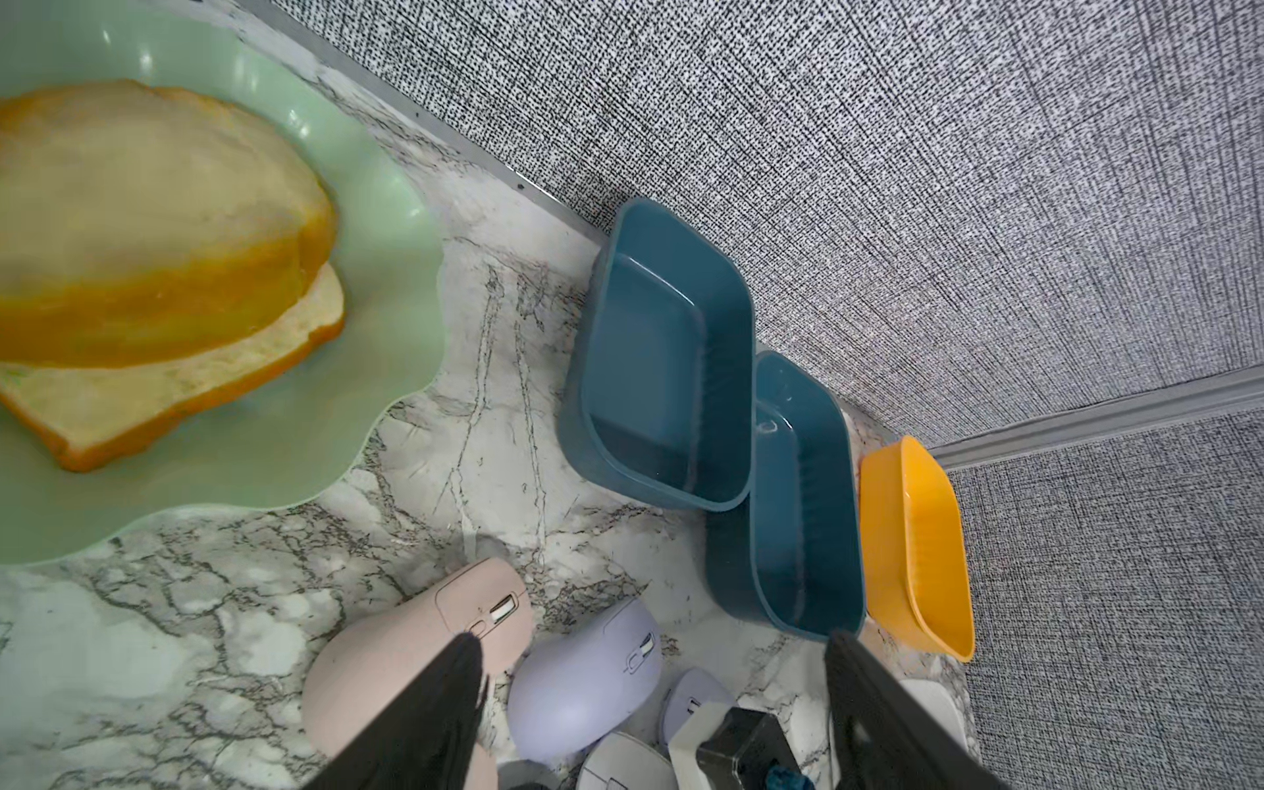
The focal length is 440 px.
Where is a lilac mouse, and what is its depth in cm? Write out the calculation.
Pixel: (586, 679)
Opposite edges: (509, 725), (659, 643)
Size in the image = √((659 - 509)² + (725 - 643)²) = 171 px
Real size ≈ 10.2 cm
Depth = focal length × real size / size in the image = 440 × 10.2 / 171 = 26.2 cm
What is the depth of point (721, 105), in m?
0.358
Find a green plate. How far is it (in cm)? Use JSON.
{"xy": [261, 451], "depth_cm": 20.5}
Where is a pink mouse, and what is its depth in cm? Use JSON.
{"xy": [375, 656], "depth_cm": 20.3}
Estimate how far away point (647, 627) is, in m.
0.302
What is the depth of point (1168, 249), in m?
0.428
